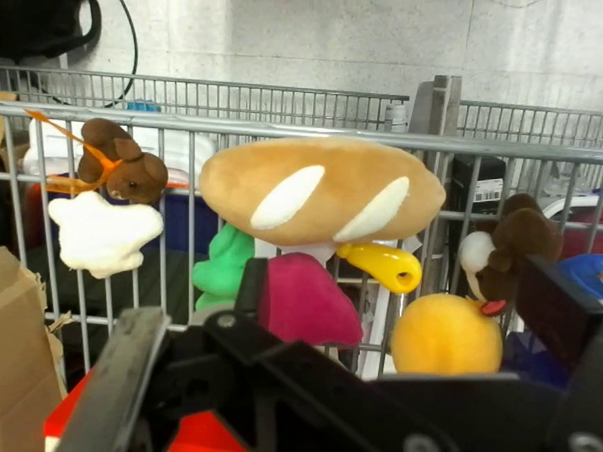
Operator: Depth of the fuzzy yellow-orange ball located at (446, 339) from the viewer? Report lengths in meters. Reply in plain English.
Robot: From where the picture was taken, the fuzzy yellow-orange ball located at (446, 339) is about 0.268 m away.
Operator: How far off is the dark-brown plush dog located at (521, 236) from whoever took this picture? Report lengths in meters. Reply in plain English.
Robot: The estimated depth of the dark-brown plush dog located at (521, 236) from the camera is 0.255 m.
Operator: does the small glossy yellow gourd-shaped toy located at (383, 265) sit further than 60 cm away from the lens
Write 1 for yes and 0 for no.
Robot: 0
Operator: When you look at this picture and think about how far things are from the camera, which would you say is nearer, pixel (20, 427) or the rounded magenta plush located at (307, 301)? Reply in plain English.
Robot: Of the rounded magenta plush located at (307, 301) and pixel (20, 427), the one nearer the lens is the rounded magenta plush located at (307, 301).
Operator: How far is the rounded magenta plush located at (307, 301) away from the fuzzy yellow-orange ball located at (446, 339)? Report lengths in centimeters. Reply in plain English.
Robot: Between the rounded magenta plush located at (307, 301) and the fuzzy yellow-orange ball located at (446, 339), the distance is 8.4 cm.
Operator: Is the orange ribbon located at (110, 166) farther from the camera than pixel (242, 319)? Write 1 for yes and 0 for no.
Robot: 1
